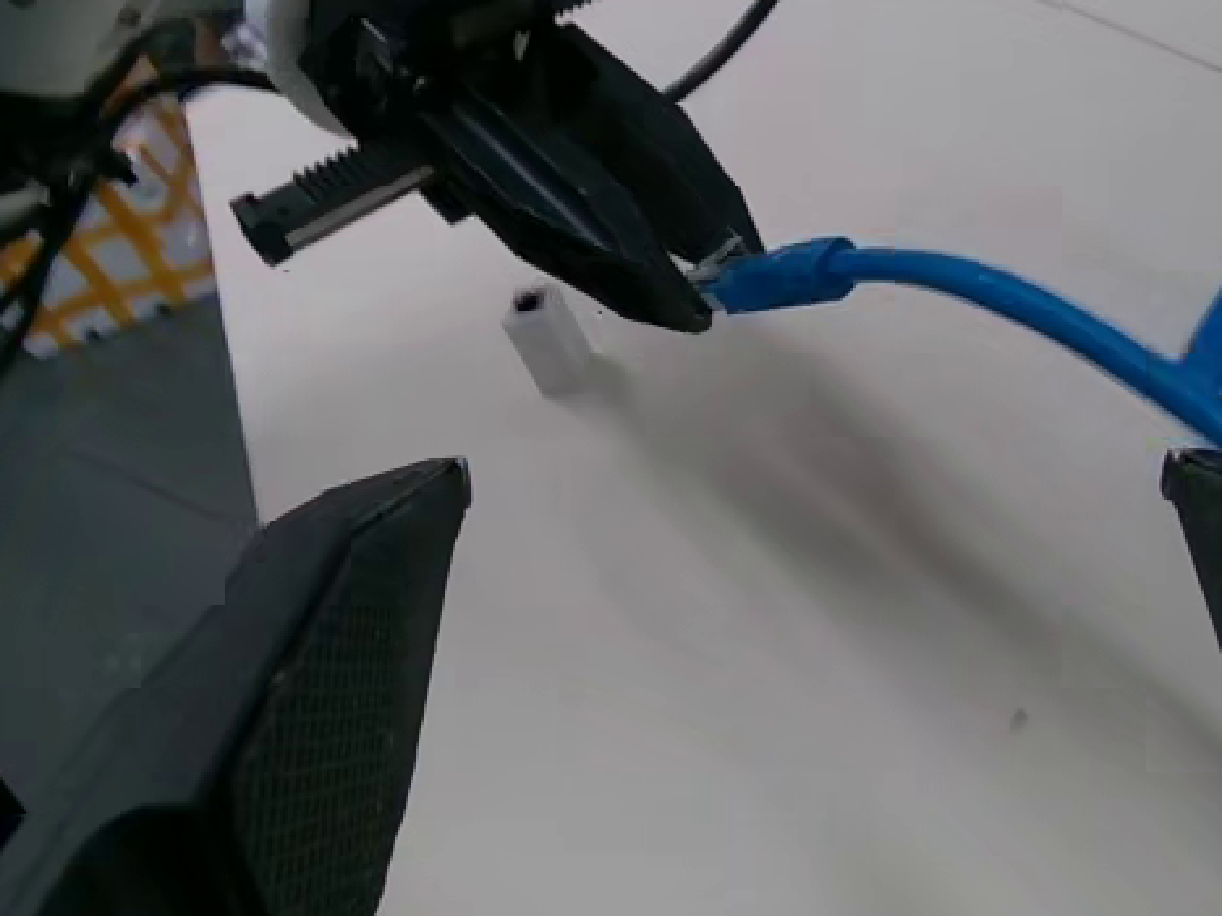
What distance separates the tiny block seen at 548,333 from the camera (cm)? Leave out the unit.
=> 33.7
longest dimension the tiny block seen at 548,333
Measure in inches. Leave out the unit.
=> 1.6
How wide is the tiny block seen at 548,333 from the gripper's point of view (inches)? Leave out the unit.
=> 0.9
